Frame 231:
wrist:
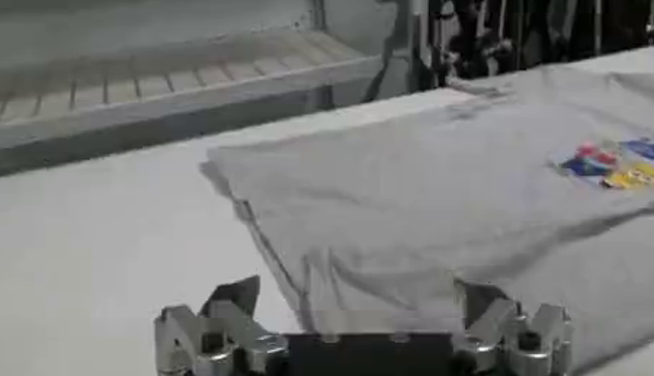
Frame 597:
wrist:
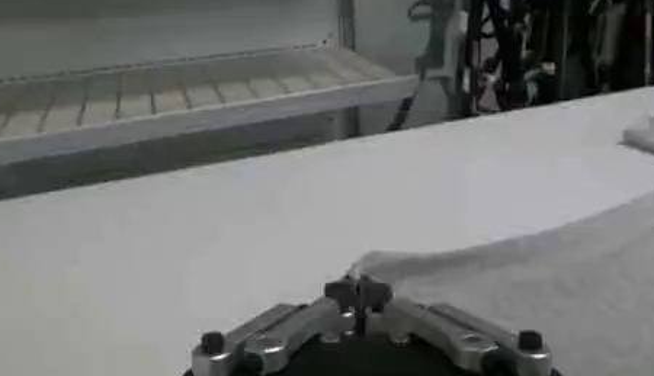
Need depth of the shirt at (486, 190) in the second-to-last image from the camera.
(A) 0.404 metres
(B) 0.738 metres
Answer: (A) 0.404 metres
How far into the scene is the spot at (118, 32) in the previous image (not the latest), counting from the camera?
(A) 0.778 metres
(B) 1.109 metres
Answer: (B) 1.109 metres
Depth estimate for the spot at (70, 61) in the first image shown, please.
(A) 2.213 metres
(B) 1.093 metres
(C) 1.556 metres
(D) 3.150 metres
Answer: (B) 1.093 metres
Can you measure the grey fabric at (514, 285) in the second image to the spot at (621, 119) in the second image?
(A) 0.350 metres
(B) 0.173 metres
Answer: (A) 0.350 metres
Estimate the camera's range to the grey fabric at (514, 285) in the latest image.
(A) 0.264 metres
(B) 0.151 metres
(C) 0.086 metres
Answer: (A) 0.264 metres
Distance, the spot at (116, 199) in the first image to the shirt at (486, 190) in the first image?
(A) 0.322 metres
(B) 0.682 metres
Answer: (A) 0.322 metres
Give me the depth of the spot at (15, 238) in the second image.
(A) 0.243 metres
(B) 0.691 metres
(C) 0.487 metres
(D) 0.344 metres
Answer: (D) 0.344 metres
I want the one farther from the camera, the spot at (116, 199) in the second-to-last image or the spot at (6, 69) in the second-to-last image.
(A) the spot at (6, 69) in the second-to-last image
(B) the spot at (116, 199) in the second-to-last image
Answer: (A) the spot at (6, 69) in the second-to-last image
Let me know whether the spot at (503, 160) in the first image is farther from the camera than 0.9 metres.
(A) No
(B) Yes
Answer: (A) No
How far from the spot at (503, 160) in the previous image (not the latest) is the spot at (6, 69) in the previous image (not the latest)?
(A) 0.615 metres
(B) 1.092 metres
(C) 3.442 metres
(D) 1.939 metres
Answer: (B) 1.092 metres
